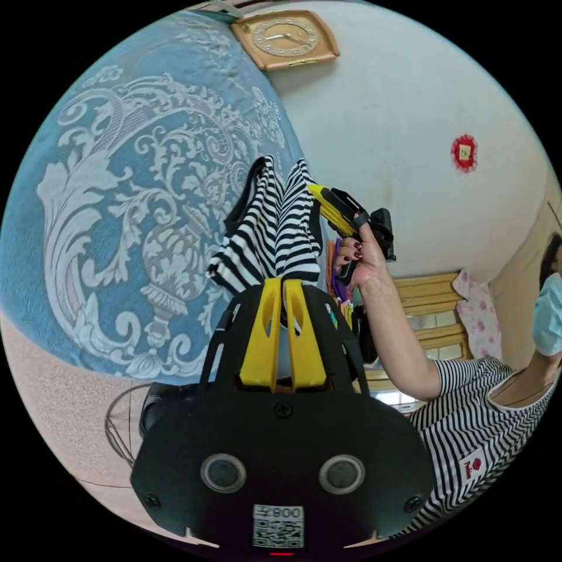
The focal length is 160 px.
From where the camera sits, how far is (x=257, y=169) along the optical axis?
13.08 inches

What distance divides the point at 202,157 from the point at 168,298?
0.23 meters

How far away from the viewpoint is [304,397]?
5.1 cm

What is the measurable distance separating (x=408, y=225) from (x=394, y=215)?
0.764ft

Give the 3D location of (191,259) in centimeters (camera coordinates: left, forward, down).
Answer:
(11.6, 18.7, -3.2)

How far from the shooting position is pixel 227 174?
0.26 m

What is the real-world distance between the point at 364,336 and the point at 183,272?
1.61 metres

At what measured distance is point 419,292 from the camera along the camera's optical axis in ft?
6.29

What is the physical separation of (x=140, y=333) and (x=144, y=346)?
1.4 centimetres

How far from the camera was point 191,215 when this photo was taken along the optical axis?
188 millimetres

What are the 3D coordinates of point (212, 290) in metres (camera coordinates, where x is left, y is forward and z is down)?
(0.099, 0.215, 0.007)

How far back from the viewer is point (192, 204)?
0.623 feet

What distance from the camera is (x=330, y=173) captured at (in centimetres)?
107.7

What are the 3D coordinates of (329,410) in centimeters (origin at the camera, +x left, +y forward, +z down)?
(-1.6, 4.6, 4.4)

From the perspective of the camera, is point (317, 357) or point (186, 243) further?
point (186, 243)

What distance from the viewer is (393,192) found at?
3.613 feet

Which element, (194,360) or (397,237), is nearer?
(194,360)

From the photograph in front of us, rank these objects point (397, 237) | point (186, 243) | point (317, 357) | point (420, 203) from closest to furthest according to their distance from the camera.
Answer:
point (317, 357), point (186, 243), point (420, 203), point (397, 237)

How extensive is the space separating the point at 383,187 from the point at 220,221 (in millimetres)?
1448

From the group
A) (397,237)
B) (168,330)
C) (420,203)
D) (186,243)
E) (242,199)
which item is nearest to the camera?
(168,330)

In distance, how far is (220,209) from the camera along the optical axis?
24.6cm

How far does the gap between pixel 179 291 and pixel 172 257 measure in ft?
0.13
